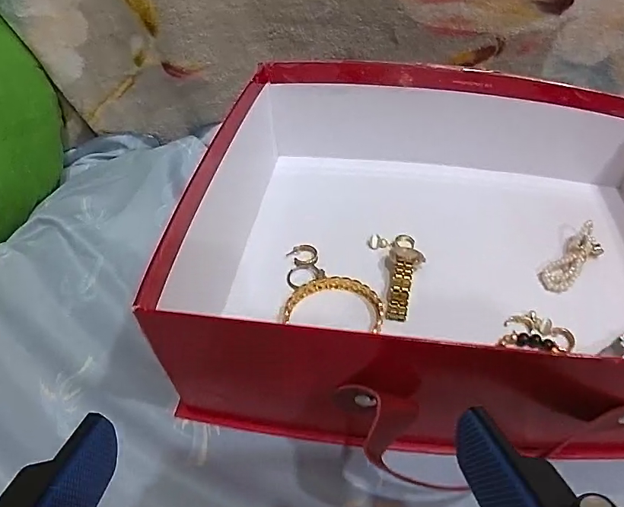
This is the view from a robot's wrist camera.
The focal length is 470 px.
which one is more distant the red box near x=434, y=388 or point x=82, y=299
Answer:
Probably point x=82, y=299.
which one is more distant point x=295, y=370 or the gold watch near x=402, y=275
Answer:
Probably the gold watch near x=402, y=275.
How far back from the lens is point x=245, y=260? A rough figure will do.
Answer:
It's about 12 in away.
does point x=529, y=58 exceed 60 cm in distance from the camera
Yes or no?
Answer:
no
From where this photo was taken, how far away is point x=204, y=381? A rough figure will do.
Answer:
Roughly 8 in.
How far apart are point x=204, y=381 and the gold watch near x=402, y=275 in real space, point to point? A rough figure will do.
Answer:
6 in or so.
